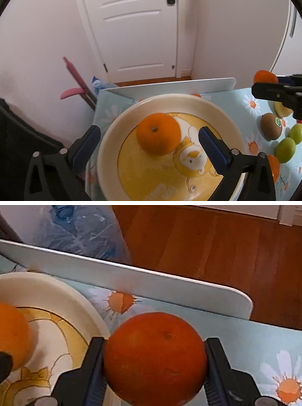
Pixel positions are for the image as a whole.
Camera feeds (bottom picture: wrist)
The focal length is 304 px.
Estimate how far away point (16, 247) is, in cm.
25.4
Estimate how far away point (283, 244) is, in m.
1.165
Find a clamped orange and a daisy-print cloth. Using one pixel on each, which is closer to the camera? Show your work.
Clamped orange: pixel (155, 361), depth ≈ 9.6 cm
Daisy-print cloth: pixel (300, 369), depth ≈ 19.1 cm
Compare the depths: 9.6 < 19.1
Answer: clamped orange
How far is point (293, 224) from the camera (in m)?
1.206
